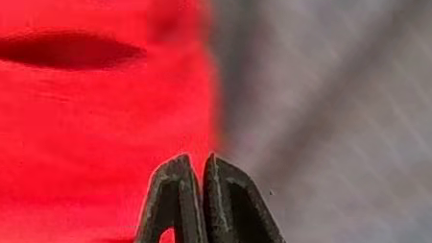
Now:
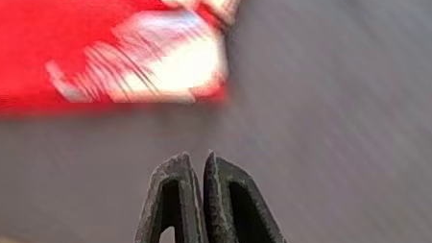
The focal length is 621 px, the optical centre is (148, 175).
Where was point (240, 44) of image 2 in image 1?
out of view
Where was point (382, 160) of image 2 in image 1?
out of view
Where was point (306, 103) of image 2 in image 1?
out of view
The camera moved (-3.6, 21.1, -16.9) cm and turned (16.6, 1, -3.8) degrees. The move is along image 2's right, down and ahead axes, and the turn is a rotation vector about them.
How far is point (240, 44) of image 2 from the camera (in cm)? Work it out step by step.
In image 1: out of view, so can't triangulate
Depth ≈ 33.6 cm
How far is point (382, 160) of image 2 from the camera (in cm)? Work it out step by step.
In image 1: out of view, so can't triangulate
Depth ≈ 30.6 cm
